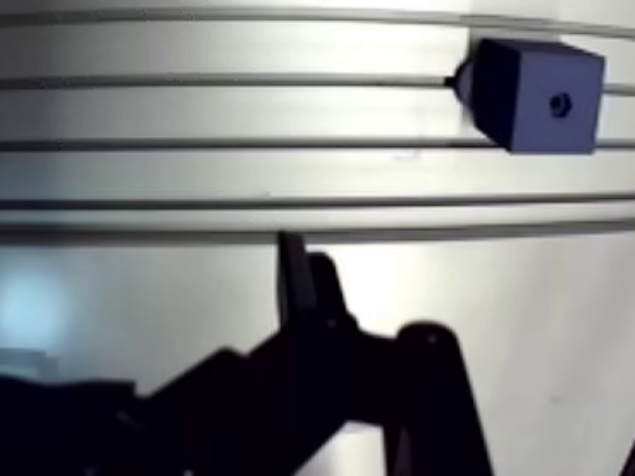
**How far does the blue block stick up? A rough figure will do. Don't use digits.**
seven centimetres

